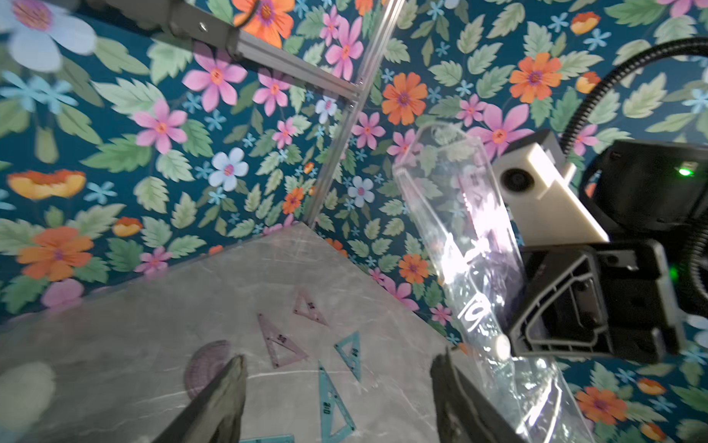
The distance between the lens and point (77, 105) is 11.1 in.
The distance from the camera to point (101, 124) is 12.2 in.
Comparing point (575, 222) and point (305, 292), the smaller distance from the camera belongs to point (575, 222).
